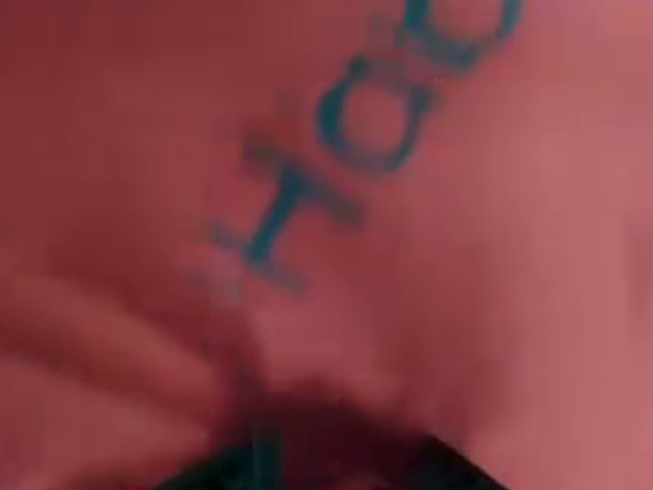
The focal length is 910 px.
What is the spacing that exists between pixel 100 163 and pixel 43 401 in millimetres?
40

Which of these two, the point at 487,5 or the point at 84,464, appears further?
the point at 84,464

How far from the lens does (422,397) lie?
13.7 centimetres

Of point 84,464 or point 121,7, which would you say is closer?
point 121,7

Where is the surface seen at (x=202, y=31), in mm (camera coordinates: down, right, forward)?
(-27, -16, 120)

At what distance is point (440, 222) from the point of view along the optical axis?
127 mm

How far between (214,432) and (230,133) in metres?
0.047

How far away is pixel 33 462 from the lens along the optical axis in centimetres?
14.2

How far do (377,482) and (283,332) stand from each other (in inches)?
1.15

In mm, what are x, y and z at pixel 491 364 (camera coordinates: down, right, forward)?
(18, 24, 134)

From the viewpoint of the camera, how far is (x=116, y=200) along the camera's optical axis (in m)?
0.126

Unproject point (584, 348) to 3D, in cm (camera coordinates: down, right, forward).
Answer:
(1.5, 3.8, 13.4)

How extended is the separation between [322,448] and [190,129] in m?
0.053

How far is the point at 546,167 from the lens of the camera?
4.92 inches

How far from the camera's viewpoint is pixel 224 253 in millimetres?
130

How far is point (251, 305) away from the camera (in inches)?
5.23

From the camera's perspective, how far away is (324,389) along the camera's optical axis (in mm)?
137

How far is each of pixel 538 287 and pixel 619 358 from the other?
1.8cm

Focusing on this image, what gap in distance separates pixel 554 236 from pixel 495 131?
0.017m

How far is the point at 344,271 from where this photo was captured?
0.131m
